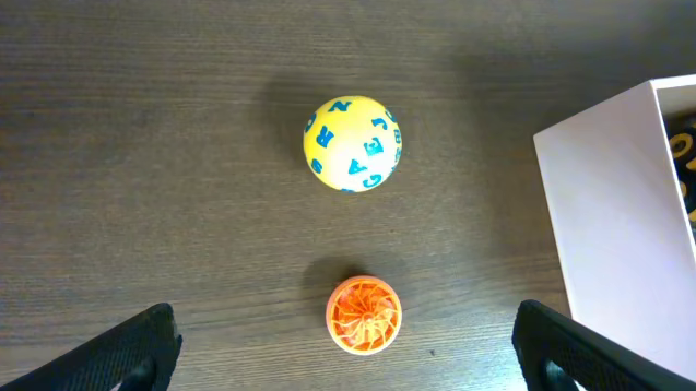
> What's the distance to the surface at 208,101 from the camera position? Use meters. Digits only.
0.273
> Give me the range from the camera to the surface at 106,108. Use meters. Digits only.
0.263
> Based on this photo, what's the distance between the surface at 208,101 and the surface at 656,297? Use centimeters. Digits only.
32.0
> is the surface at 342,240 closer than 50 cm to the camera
yep
